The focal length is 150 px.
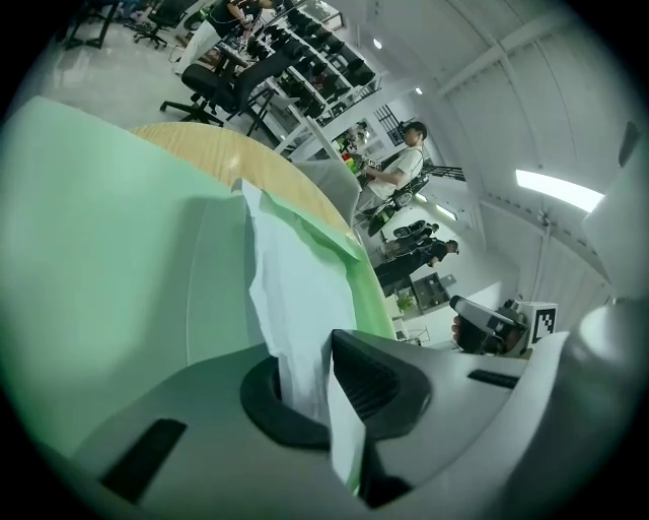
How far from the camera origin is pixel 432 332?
248.5cm

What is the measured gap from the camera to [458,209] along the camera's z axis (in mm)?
3608

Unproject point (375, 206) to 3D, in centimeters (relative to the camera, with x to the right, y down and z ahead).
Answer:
(49.0, -49.6, 143.2)

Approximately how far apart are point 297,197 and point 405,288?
12.049 feet

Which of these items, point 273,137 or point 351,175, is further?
point 273,137

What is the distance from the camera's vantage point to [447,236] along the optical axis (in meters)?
3.83

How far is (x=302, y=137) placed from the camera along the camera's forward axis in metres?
2.15

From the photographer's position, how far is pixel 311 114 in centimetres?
167.0

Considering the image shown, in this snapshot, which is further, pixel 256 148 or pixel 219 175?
pixel 256 148

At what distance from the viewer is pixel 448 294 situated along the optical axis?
2.65 meters

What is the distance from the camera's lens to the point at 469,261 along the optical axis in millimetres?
2823

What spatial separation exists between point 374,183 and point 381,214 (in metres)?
0.33

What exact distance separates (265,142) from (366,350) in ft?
8.56

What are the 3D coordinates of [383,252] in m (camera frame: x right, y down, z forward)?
(1.713, -0.138, 4.377)

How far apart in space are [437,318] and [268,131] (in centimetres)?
464.8

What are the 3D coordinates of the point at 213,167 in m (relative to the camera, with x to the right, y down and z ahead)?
(-0.129, -0.103, 0.138)

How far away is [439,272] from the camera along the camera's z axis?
315.0cm

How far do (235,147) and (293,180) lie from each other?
0.440 feet

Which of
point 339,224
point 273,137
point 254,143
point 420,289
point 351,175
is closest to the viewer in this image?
point 254,143

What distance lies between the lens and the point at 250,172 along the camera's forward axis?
0.19 m

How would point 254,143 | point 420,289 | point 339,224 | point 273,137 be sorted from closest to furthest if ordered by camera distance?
point 254,143
point 339,224
point 273,137
point 420,289

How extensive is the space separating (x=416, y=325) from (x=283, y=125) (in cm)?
462.7

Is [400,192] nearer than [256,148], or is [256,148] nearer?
[256,148]
